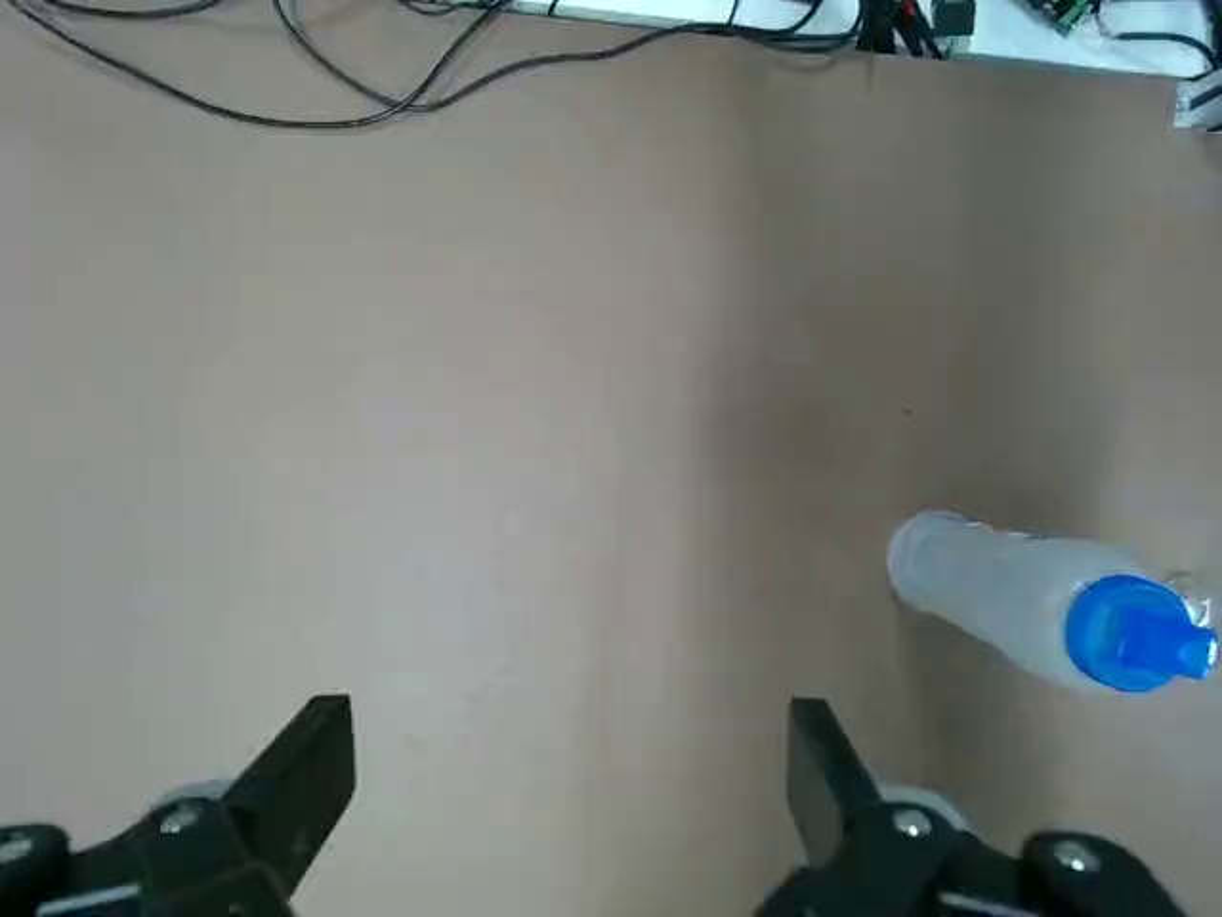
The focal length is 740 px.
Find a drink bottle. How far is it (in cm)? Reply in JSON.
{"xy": [1041, 614], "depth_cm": 43.0}
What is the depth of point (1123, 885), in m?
0.084
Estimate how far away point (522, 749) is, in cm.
63.7
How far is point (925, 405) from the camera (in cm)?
63.4
